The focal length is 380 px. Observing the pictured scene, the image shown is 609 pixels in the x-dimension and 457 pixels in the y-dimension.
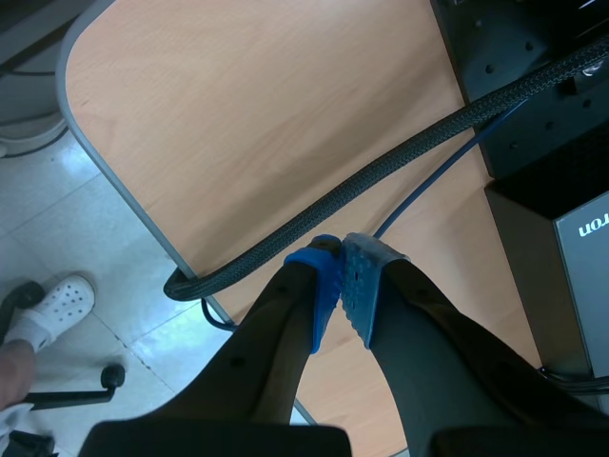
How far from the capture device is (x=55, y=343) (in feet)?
3.48

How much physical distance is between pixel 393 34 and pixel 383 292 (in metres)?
0.20

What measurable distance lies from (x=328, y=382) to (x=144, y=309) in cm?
86.6

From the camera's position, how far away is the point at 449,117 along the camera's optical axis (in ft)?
0.78

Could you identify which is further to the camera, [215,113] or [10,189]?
[10,189]

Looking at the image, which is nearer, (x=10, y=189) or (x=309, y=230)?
(x=309, y=230)

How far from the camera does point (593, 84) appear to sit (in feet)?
0.85

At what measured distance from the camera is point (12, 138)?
33.36 inches

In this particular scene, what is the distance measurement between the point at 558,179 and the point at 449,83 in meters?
0.10

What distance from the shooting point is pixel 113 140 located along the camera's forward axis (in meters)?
0.24

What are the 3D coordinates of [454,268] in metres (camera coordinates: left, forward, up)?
(-0.125, 0.318, -0.028)

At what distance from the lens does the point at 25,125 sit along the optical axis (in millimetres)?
839

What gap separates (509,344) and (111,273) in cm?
96.9

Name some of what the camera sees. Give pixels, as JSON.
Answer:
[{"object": "black cable", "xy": [400, 158]}]

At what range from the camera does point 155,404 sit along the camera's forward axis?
1196mm

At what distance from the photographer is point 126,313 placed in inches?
41.55

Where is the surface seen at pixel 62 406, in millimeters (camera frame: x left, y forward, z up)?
(663, 1001, -461)
